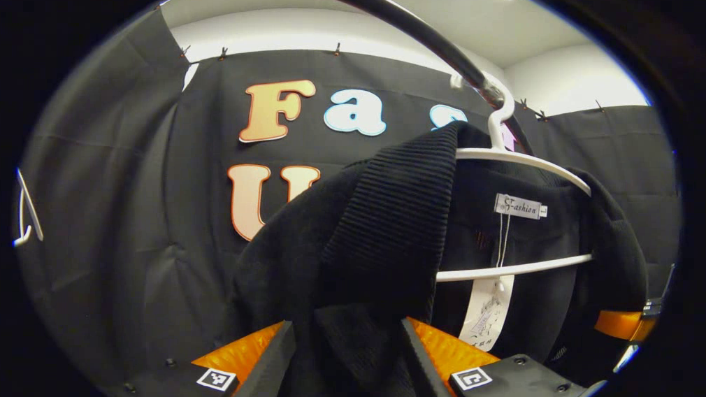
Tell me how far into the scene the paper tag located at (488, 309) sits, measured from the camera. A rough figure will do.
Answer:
~14cm
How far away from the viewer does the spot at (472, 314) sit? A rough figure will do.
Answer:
~14cm
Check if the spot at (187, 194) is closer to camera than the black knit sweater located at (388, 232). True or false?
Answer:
false
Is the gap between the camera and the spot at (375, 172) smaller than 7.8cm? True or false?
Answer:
false
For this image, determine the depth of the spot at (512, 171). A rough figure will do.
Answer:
~15cm
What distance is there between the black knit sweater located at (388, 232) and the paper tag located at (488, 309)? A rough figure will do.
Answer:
~13cm
